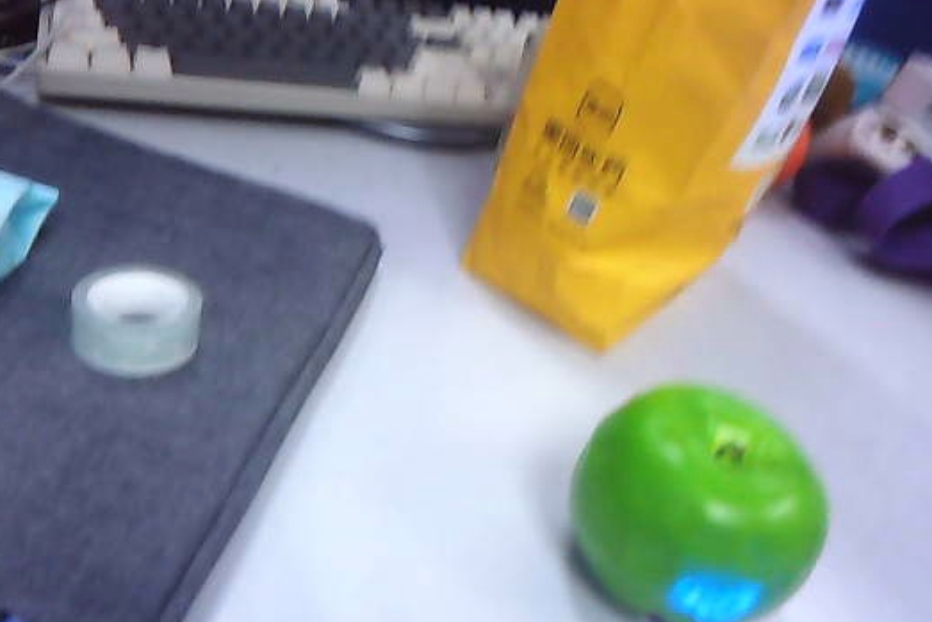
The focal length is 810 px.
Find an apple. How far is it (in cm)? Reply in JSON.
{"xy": [695, 499], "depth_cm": 24.6}
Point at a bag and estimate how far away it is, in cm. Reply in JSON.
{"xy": [656, 102], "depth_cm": 34.3}
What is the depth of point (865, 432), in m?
0.406
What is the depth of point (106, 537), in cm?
23.9
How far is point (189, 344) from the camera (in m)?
0.308
